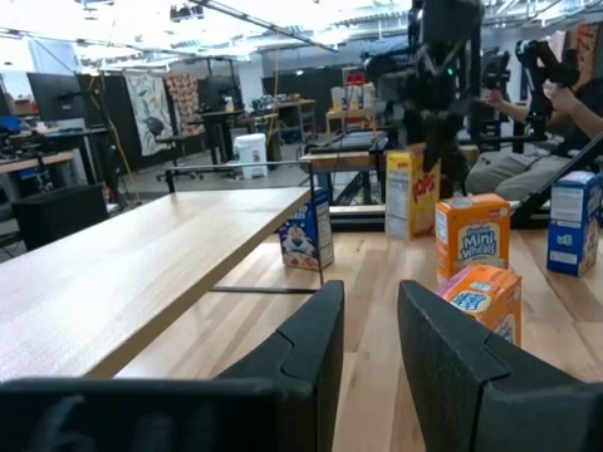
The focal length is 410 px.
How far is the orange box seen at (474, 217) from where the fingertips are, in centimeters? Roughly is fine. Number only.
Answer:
37
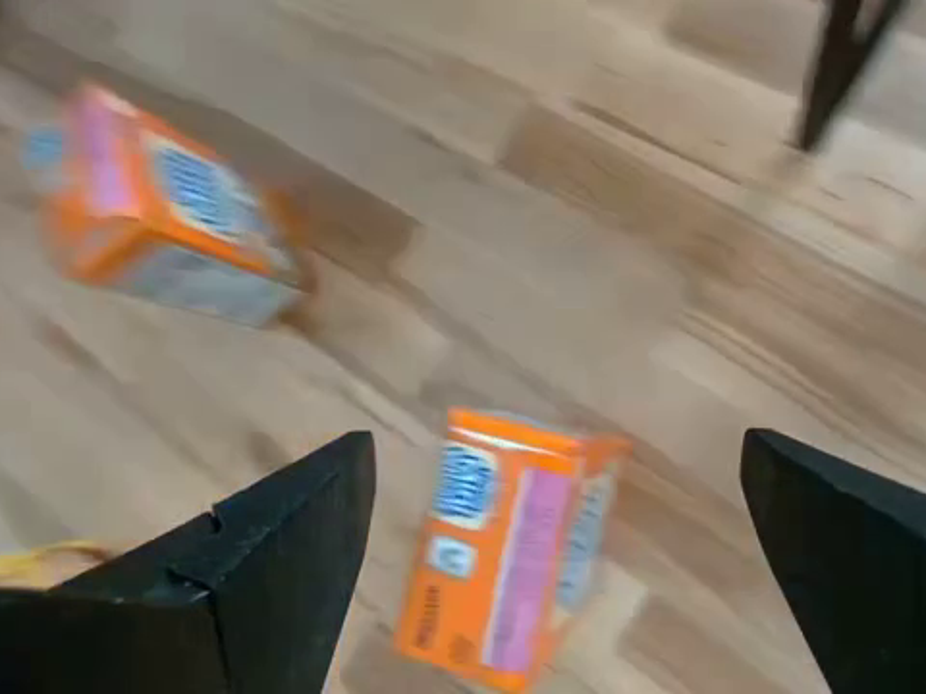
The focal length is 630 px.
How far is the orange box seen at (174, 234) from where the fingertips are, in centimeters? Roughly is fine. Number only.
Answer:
21
